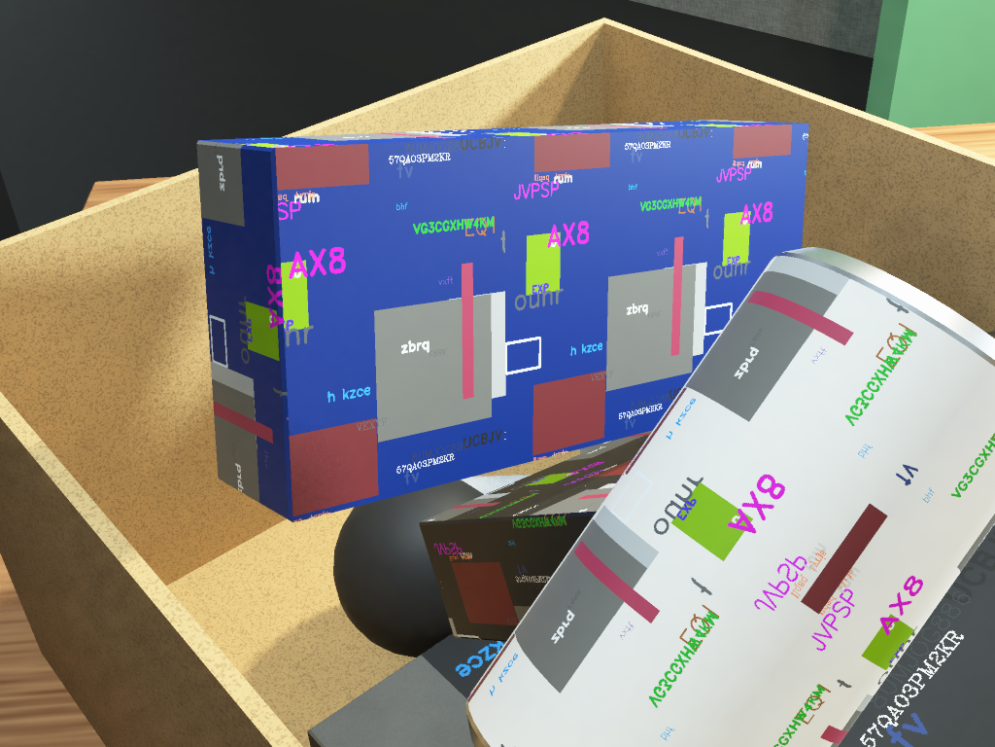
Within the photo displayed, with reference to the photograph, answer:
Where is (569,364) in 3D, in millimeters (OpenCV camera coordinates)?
(19, -2, 321)

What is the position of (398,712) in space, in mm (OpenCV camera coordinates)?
(-32, 109, 384)

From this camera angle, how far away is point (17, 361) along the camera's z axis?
15.56 inches

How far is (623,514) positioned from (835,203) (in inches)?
9.96

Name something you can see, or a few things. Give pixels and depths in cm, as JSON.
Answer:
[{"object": "box", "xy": [471, 293], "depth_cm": 29.6}]

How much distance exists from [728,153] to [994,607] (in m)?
0.144

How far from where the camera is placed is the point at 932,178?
411 millimetres

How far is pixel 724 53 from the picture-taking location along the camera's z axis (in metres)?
3.057

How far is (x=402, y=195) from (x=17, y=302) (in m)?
0.173

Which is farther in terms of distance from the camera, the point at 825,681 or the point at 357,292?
the point at 357,292

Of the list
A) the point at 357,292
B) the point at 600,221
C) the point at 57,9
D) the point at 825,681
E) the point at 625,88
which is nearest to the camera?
the point at 825,681

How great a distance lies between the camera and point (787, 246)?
1.209 ft

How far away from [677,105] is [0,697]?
0.350m

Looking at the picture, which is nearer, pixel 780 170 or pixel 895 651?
pixel 895 651

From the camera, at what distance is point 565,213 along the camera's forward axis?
12.20 inches

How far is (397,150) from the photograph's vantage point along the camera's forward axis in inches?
10.81

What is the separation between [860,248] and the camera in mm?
448

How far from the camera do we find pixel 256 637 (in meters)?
0.461
